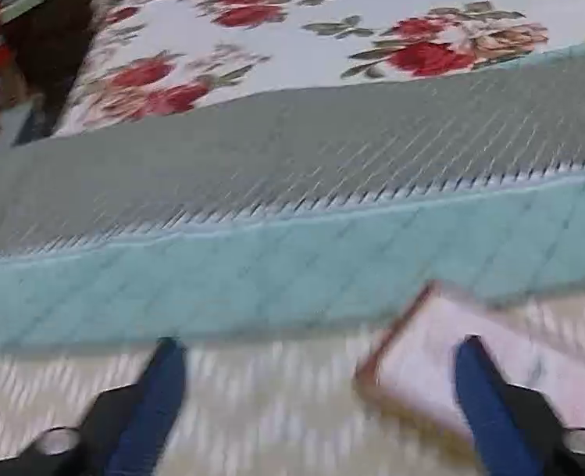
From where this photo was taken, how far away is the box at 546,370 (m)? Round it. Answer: 0.16 metres, roughly.
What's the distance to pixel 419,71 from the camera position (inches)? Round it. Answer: About 20 inches from the camera.
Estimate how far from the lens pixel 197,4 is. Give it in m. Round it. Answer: Roughly 0.84 metres.
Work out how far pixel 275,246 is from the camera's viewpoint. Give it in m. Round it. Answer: Approximately 0.27 metres.
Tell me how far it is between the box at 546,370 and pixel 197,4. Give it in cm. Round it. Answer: Straight line: 89 centimetres.
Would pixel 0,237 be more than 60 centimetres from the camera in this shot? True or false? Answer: false
